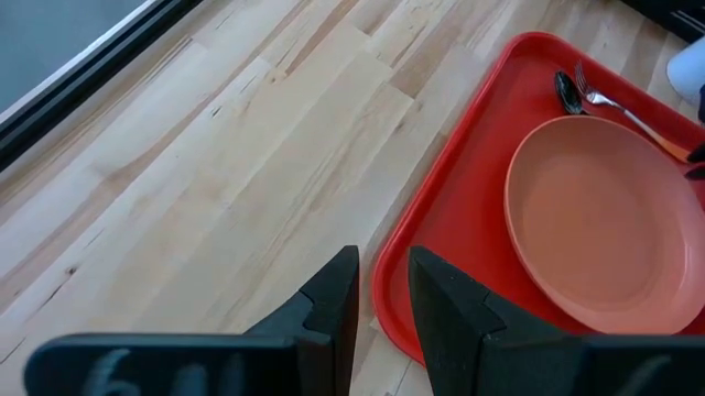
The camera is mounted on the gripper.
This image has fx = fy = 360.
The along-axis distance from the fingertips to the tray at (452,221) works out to 26 centimeters.
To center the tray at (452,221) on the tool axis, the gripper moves 10 centimeters right and 10 centimeters down.
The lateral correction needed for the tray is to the right.
